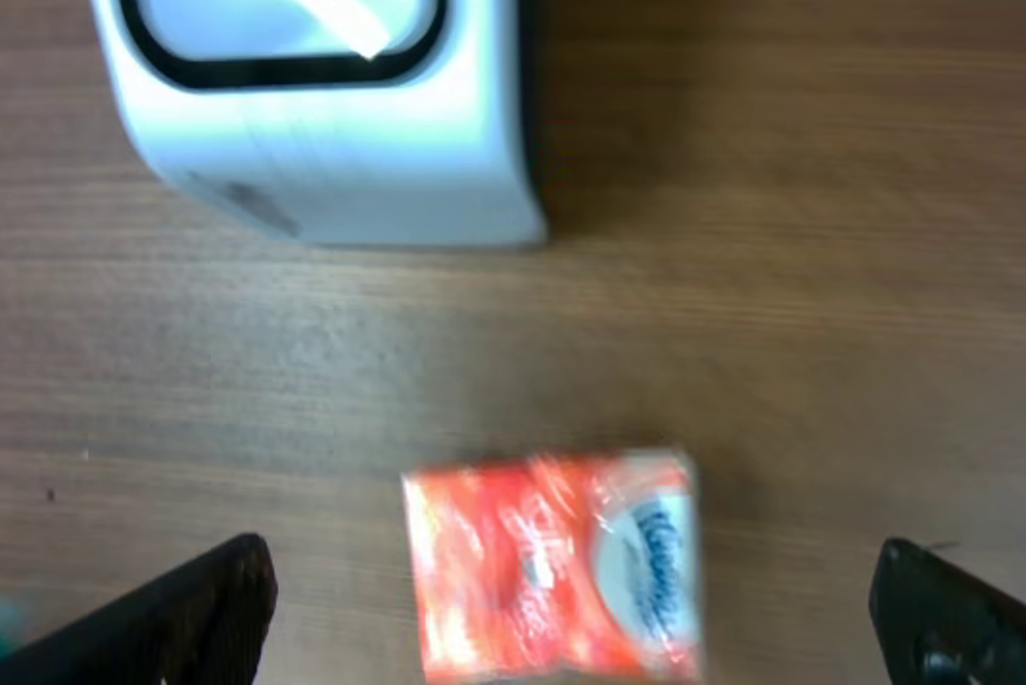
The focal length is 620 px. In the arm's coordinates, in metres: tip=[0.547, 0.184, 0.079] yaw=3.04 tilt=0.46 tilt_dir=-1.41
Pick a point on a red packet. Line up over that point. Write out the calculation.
Red packet: pixel (551, 538)
Spot straight below the gripper: (602, 487)
Offset right in the image ≈ -0.012 m
Offset up in the image ≈ -0.012 m
Image right, in the arm's axes = (cos(yaw), sin(yaw)) = (cos(3.04), sin(3.04)) = (-0.995, 0.101)
Image up, in the arm's axes = (-sin(yaw), cos(yaw)) = (-0.101, -0.995)
Move = offset right * image right + offset up * image up = -0.012 * (-0.995, 0.101) + (-0.012) * (-0.101, -0.995) = (0.013, 0.011) m
Goal = tip + move = (0.547, 0.184) + (0.013, 0.011) = (0.560, 0.195) m
Length of the move = sqrt(0.013^2 + 0.011^2) = 0.017 m
Lined up before moving (within 0.02 m)? 0.017 < 0.02, so yes
